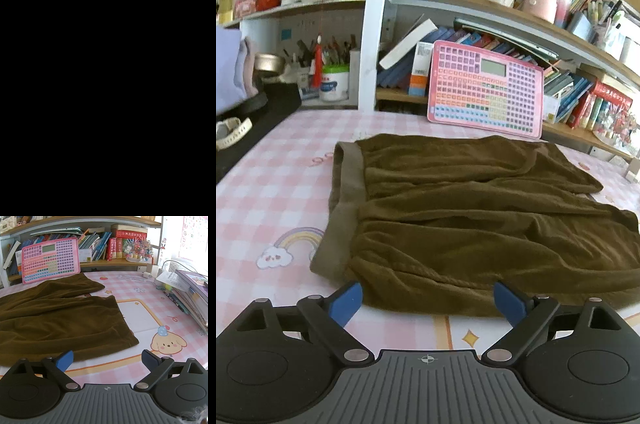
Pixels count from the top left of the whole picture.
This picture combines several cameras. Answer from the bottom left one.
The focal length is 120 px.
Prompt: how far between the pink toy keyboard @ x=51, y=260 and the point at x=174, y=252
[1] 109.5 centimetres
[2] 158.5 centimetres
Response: [1] 109.5 centimetres

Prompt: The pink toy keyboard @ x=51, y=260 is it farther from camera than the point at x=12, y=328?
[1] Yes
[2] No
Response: [1] Yes

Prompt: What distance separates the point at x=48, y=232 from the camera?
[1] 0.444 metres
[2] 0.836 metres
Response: [1] 0.444 metres

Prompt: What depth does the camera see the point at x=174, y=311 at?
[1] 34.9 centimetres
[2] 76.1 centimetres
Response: [1] 34.9 centimetres

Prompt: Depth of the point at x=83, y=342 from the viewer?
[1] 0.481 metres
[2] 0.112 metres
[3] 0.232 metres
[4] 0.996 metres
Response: [3] 0.232 metres

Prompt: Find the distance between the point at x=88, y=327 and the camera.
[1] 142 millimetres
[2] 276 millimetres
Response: [2] 276 millimetres

